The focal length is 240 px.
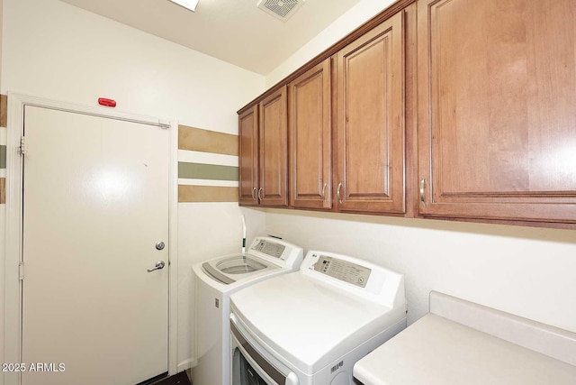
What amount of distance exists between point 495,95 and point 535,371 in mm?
929

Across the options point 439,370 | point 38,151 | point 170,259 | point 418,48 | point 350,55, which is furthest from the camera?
point 170,259

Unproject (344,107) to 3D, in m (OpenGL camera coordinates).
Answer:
(0.30, 0.45, -1.25)

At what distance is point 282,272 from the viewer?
5.46 ft

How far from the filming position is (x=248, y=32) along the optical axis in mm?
1862

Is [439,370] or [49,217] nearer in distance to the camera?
[439,370]

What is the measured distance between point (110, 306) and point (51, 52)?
5.82ft

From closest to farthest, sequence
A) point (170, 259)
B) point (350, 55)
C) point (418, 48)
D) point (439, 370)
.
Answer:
point (439, 370) → point (418, 48) → point (350, 55) → point (170, 259)

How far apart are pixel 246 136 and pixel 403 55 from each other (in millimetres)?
1470

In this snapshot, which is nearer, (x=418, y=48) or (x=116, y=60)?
(x=418, y=48)

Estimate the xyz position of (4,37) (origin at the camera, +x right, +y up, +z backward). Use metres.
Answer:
(-1.71, 0.93, -1.42)

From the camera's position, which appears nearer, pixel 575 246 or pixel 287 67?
pixel 575 246

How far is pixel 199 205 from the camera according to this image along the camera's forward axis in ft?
6.96

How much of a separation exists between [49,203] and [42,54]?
96 centimetres

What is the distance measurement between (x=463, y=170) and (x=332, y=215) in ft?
3.54

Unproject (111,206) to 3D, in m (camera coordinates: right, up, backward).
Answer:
(-1.30, -0.11, -1.74)

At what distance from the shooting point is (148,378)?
1.87 meters

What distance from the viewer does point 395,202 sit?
3.34 ft

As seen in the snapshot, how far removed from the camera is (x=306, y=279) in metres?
1.54

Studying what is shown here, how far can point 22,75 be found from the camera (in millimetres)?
1474

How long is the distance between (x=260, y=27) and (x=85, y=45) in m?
1.24

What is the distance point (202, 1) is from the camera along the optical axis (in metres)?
1.56

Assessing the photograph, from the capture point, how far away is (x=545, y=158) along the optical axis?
67cm
